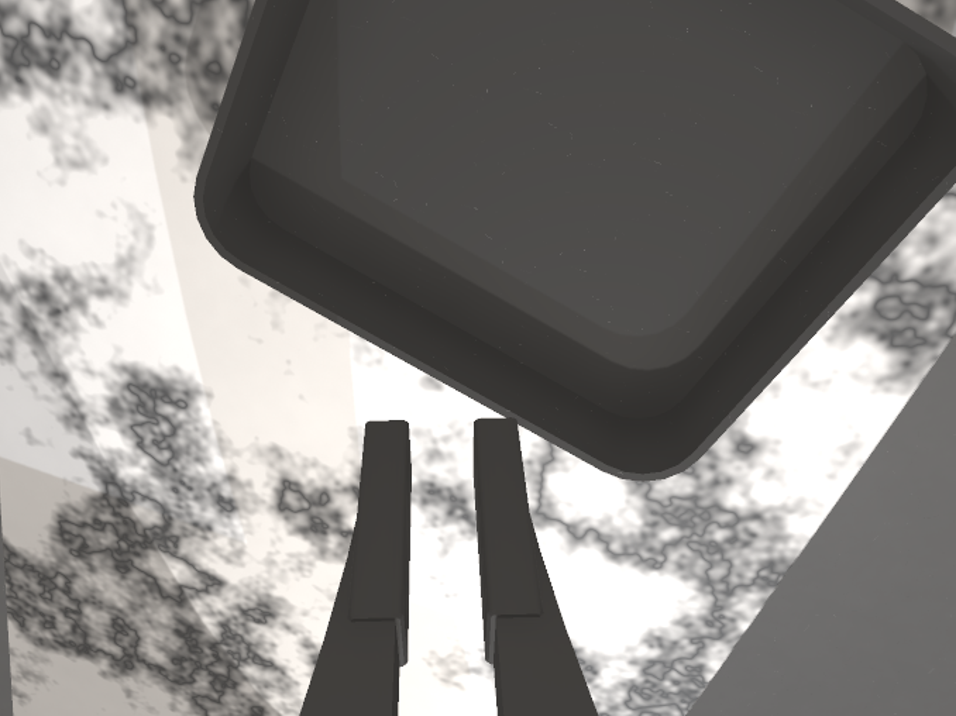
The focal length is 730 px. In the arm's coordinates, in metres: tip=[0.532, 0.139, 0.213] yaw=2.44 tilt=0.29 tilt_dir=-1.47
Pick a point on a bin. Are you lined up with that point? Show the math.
Bin: pixel (580, 172)
Where the gripper would land: (542, 154)
Offset right in the image: about 0.018 m
Offset up in the image: about -0.007 m
Image right, in the arm's axes = (cos(yaw), sin(yaw)) = (cos(2.44), sin(2.44)) = (-0.764, 0.645)
Image up, in the arm's axes = (-sin(yaw), cos(yaw)) = (-0.645, -0.764)
Move = offset right * image right + offset up * image up = 0.018 * (-0.764, 0.645) + (-0.007) * (-0.645, -0.764) = (-0.009, 0.017) m
New position = tip + move = (0.532, 0.139) + (-0.009, 0.017) = (0.523, 0.156) m
Length of the move = sqrt((-0.009)^2 + 0.017^2) = 0.019 m
Lined up (within 0.02 m)? 0.019 < 0.02, so yes
